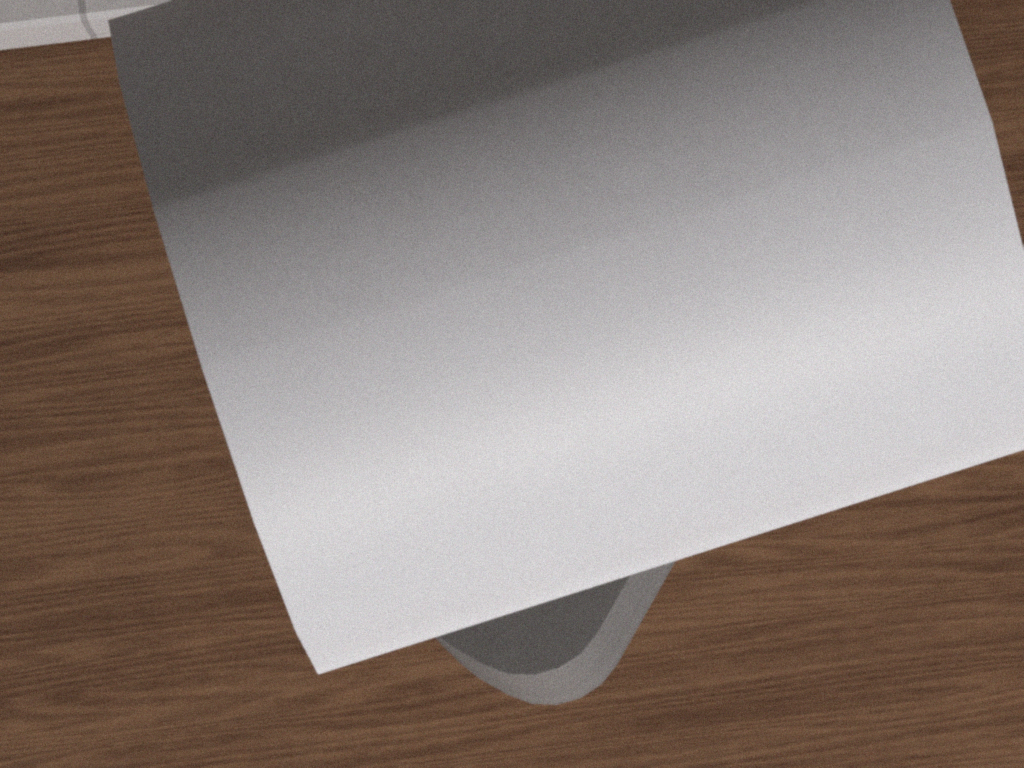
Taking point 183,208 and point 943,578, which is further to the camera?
point 943,578

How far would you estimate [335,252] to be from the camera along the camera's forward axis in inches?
16.65

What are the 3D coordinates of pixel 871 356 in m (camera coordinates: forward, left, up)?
(0.435, -0.050, 0.004)

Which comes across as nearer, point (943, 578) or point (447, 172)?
point (447, 172)

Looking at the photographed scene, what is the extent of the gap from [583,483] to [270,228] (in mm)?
58

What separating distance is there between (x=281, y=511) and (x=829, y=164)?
89 millimetres

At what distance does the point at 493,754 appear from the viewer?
185.6cm

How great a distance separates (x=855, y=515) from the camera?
187.3 centimetres

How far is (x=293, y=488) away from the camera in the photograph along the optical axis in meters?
0.427

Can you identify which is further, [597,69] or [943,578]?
[943,578]

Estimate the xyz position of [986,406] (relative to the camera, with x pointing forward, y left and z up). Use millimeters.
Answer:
(447, -68, -3)

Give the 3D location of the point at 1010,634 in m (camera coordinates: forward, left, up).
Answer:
(1.863, -0.300, -0.151)

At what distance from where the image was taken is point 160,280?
74.57 inches

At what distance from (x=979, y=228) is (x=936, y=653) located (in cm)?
145.7

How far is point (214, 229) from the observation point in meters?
0.424

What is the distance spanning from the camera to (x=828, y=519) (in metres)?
1.872

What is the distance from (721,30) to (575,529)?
74mm

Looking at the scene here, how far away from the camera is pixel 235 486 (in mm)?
1878

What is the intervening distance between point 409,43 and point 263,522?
70 millimetres

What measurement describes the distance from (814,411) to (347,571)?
0.230ft

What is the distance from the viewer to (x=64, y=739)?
1.859 metres
